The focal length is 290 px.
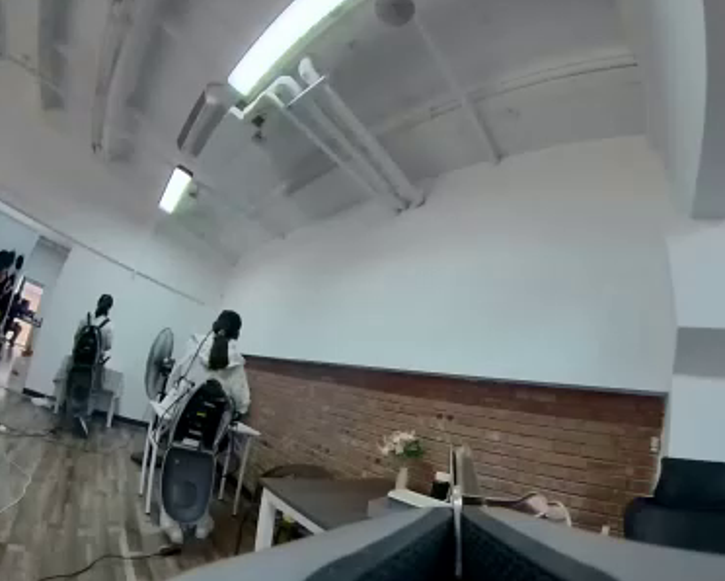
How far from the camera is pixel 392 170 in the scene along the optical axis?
2.186m

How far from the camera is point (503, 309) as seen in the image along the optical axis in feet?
4.575

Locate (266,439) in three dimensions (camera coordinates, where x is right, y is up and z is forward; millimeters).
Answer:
(-1001, -1384, 2671)

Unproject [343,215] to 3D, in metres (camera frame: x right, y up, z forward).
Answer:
(-0.207, 0.794, 3.241)

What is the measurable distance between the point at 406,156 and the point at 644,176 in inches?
69.02

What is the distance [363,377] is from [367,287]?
0.683 metres

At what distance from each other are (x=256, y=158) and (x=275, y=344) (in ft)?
5.544

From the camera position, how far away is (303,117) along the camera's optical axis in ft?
6.521

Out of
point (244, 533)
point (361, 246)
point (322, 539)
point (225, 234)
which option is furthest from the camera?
point (225, 234)

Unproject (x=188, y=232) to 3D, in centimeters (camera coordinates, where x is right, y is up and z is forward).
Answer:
(-290.6, 101.7, 493.9)

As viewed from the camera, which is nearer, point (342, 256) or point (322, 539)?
point (322, 539)

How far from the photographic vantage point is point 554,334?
1134mm

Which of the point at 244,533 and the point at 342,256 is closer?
the point at 244,533

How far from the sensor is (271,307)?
11.383ft

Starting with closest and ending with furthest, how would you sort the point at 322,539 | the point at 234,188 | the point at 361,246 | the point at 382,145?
1. the point at 322,539
2. the point at 382,145
3. the point at 361,246
4. the point at 234,188

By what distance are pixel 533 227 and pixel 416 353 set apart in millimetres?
1014

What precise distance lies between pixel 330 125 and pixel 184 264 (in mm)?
3963

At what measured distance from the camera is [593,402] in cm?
96.2

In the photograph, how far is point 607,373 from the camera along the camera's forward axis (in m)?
0.885

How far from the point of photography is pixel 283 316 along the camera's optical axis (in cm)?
314.4

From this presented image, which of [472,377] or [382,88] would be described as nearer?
[472,377]

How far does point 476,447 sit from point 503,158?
199.9cm

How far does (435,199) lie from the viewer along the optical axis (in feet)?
7.436
